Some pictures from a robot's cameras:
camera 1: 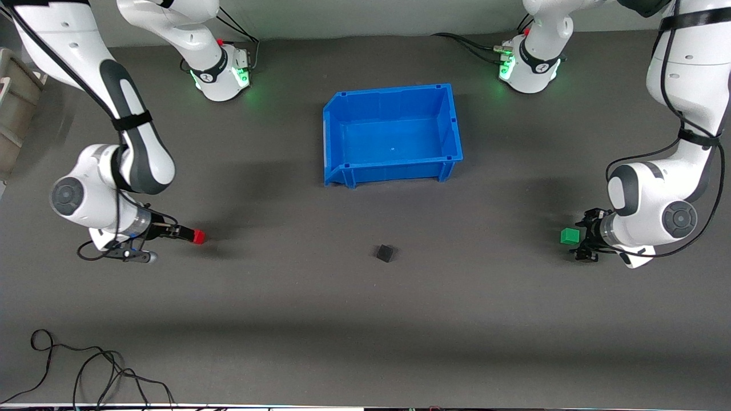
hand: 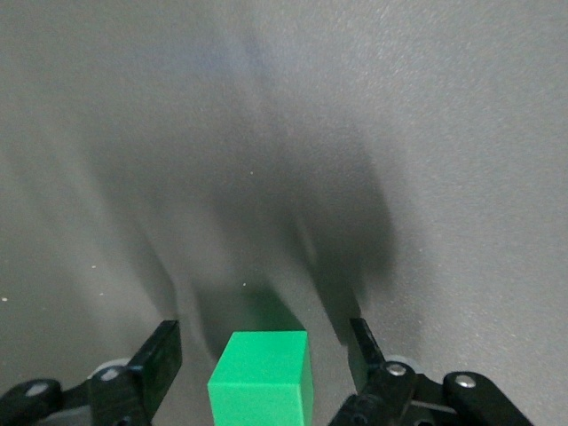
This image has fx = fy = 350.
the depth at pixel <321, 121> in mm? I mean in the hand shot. 127mm
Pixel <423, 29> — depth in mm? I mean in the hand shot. 115mm
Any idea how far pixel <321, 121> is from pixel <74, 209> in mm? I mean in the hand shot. 113mm
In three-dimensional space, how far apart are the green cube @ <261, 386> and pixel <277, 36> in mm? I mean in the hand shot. 125mm
